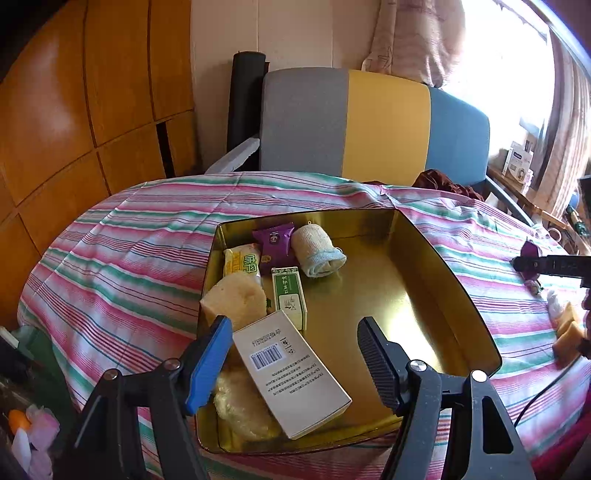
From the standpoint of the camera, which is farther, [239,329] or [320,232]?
[320,232]

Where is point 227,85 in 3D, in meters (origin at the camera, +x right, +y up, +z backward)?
(-0.374, 0.985, -0.970)

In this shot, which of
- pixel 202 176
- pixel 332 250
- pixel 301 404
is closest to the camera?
pixel 301 404

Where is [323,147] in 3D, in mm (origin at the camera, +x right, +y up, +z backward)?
(129, 481, -894)

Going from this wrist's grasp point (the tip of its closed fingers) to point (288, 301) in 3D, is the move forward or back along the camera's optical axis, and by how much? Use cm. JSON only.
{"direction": "forward", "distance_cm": 9.6}

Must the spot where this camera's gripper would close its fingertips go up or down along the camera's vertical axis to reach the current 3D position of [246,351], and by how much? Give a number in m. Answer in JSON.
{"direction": "down", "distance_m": 0.037}

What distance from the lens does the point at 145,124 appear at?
731mm

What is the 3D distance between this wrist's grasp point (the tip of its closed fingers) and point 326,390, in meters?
0.060

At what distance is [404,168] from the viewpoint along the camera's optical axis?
866 millimetres

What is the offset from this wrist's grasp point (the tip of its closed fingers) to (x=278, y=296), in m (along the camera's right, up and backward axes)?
(-0.015, -0.005, -0.101)

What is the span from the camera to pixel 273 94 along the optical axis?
2.675 ft

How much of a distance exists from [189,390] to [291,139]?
1014mm

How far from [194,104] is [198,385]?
1495mm

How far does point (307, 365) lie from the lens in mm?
152

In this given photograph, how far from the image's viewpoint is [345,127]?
83.1cm

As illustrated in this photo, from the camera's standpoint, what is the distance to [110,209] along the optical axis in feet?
1.546

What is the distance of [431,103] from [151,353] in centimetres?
121.3

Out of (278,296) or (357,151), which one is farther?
(357,151)

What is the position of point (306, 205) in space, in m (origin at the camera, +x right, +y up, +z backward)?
(0.025, 0.104, -0.432)

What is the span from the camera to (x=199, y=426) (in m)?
0.116

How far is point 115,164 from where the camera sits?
2.078 feet

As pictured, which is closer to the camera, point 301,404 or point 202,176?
point 301,404

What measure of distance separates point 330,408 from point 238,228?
255 mm

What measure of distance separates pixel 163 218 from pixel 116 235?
119mm

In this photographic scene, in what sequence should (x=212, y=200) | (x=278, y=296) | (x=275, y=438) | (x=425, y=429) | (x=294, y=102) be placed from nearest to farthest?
(x=425, y=429)
(x=275, y=438)
(x=278, y=296)
(x=212, y=200)
(x=294, y=102)

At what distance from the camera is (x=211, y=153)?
1257 mm
